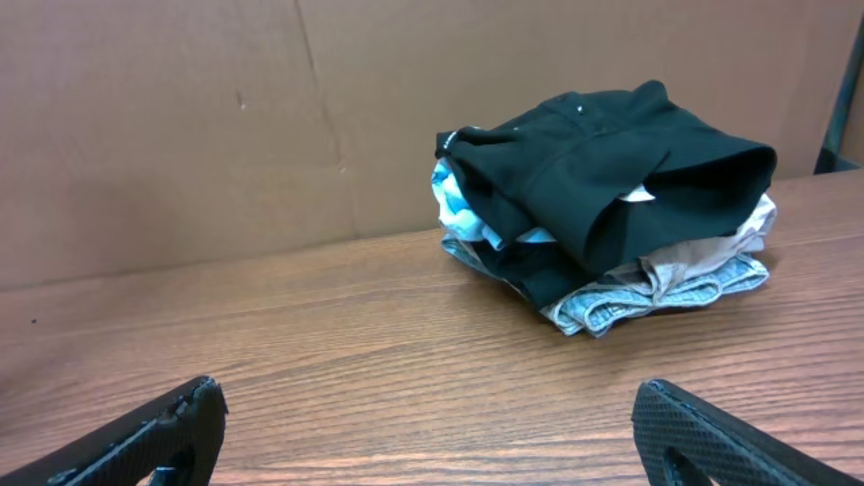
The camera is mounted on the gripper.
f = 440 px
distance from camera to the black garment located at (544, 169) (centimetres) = 32.7
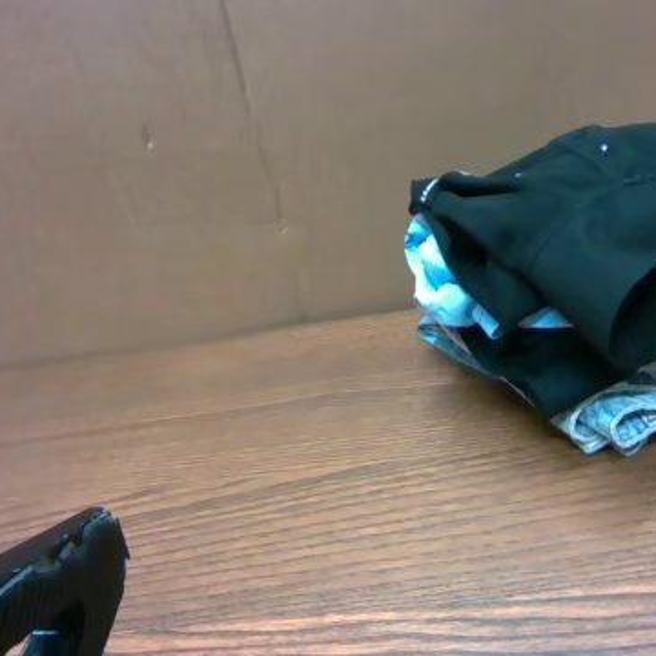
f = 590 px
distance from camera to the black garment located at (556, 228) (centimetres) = 32.8
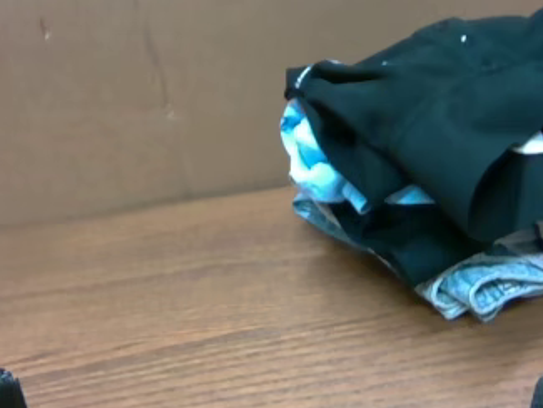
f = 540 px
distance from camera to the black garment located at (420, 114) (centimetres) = 32.7
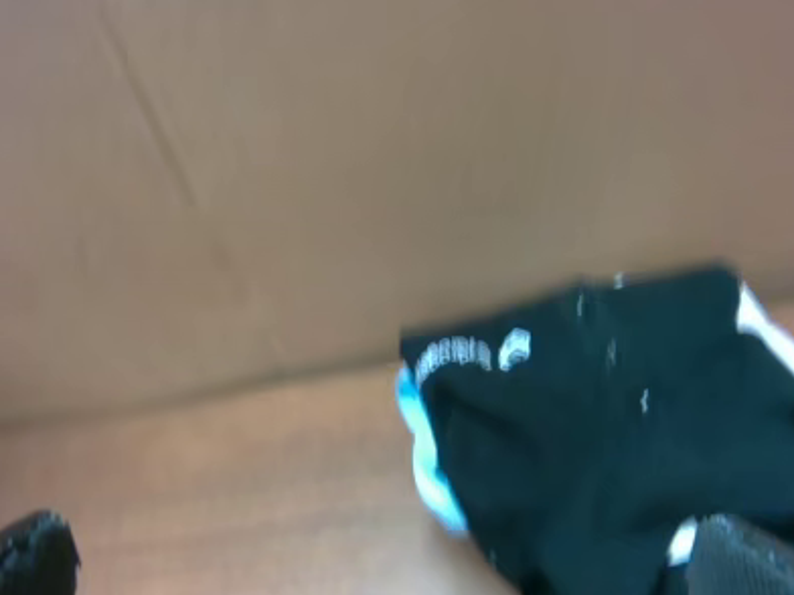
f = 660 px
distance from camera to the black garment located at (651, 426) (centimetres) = 39.1
